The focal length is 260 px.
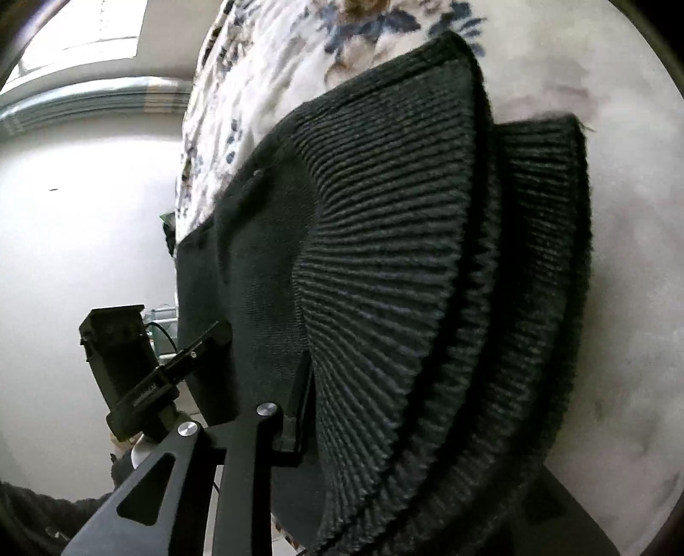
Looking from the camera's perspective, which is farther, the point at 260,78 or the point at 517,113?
the point at 260,78

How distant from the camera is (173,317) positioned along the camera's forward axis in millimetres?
1557

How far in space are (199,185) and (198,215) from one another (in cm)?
7.1

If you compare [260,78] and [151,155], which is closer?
[260,78]

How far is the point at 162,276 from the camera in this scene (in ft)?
5.414

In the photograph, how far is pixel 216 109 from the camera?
0.402 m

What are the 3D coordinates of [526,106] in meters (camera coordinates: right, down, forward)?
(0.072, -0.070, 0.064)

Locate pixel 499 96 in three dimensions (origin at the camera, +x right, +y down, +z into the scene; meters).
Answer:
(0.065, -0.078, 0.071)

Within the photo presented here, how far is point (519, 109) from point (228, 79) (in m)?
0.527

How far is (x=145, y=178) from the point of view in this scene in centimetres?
154.3

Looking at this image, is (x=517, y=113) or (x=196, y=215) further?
(x=196, y=215)

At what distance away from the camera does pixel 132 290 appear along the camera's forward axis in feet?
4.902

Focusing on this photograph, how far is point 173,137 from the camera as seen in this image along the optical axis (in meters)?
1.637

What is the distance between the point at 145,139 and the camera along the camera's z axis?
148.8cm

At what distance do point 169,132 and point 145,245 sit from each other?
100.6 centimetres

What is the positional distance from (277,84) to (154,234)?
77.99 inches

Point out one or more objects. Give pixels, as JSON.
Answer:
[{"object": "window", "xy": [81, 38]}, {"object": "ribbed cuff", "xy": [384, 239]}]

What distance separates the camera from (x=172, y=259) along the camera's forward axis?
169.9 cm
